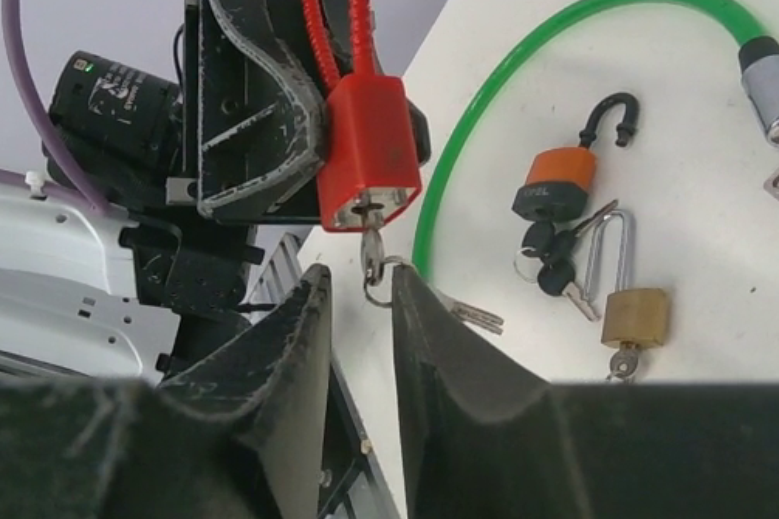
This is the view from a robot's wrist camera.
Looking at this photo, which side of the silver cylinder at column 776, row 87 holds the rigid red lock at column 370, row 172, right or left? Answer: left
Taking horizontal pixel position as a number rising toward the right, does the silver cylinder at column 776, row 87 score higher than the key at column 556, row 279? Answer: yes
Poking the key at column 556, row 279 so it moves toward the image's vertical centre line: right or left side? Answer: right
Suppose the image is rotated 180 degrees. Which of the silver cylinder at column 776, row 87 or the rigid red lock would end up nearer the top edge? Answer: the rigid red lock
